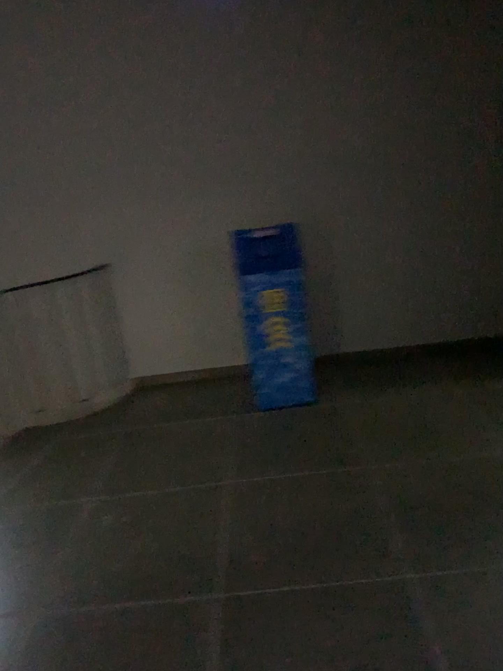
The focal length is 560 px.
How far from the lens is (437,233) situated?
3.74 m

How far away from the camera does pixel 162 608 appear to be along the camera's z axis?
1.93 m

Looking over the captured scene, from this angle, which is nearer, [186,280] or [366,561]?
[366,561]

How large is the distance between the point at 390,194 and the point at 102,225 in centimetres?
192

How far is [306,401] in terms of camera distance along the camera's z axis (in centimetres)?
337

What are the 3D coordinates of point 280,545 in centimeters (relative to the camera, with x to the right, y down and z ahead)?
(12, 84, 216)

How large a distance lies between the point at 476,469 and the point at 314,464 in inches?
28.7

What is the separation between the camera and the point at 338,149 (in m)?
3.59

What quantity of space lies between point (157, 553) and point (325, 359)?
82.8 inches

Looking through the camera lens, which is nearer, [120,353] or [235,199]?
[235,199]

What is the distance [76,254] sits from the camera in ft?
12.5

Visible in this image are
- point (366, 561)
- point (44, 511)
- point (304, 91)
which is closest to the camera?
point (366, 561)

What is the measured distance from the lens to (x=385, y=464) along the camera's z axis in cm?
261

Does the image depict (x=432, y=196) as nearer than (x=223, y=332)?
Yes

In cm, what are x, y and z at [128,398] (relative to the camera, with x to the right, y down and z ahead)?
(-84, 48, 384)

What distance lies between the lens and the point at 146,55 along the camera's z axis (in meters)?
3.44

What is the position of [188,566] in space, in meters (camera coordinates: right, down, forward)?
(-0.23, 0.90, 2.11)

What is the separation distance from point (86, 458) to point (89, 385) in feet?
3.47

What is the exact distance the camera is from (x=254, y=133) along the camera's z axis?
357 cm

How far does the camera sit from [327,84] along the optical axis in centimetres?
348

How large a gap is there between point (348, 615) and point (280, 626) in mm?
221

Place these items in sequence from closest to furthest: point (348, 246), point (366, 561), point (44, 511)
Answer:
point (366, 561) → point (44, 511) → point (348, 246)

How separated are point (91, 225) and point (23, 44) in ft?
3.76
